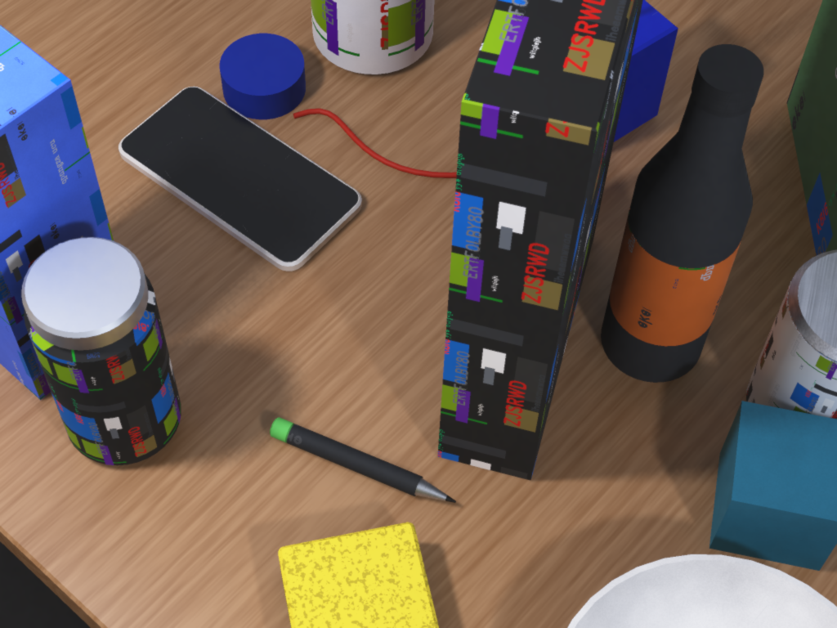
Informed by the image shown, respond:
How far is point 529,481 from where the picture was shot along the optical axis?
2.590ft

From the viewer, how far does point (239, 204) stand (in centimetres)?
88.1

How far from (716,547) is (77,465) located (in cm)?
35.3

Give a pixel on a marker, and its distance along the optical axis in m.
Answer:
[355,459], 0.782 m

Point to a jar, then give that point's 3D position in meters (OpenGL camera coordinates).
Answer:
[102,349], at (-0.153, -0.017, -0.692)

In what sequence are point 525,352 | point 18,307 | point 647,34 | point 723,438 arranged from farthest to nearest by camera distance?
1. point 647,34
2. point 723,438
3. point 18,307
4. point 525,352

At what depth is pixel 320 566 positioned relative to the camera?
0.731 m

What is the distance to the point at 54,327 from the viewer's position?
0.679 meters

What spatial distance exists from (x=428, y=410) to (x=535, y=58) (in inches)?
11.74

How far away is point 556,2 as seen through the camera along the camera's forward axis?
57.9 centimetres

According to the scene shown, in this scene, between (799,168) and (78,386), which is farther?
(799,168)

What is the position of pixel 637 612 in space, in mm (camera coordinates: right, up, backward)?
(111, -151, -723)

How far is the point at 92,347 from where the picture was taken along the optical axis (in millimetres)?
687

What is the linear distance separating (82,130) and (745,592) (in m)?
0.404

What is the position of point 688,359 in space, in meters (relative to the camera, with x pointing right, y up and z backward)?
(0.154, -0.026, -0.814)

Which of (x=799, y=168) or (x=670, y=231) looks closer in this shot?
(x=670, y=231)

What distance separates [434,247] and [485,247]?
0.254 meters

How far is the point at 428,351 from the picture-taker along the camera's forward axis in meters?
0.835

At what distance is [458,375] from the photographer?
0.718 meters
